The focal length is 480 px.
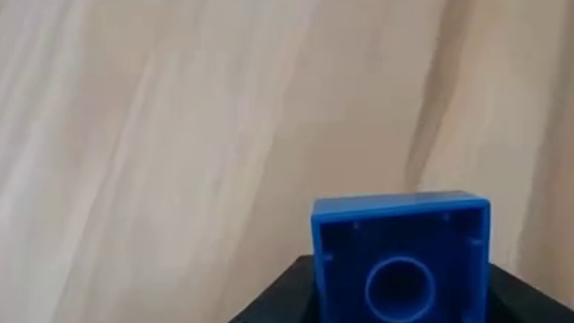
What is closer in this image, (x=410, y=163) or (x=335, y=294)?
(x=335, y=294)

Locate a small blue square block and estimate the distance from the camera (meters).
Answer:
(398, 285), 0.089 meters

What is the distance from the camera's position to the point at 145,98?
6.37 inches

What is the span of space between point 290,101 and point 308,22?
0.029 m

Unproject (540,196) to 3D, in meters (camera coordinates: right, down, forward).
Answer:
(0.091, 0.012, 0.162)

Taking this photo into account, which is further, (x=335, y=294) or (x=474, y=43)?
(x=474, y=43)

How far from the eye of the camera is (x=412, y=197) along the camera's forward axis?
9.5 cm

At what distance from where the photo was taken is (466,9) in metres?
0.176

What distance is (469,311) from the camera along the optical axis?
8.5cm

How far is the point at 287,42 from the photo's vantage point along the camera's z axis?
0.169m

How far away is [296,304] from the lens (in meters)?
0.079

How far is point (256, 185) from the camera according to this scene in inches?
6.20

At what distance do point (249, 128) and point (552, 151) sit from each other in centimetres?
10.9

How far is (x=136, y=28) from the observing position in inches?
6.57

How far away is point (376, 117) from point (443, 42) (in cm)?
3.9

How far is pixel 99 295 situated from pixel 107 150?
4.4 cm

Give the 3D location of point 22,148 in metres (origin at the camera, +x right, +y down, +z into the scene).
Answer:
(-0.079, -0.003, 0.156)
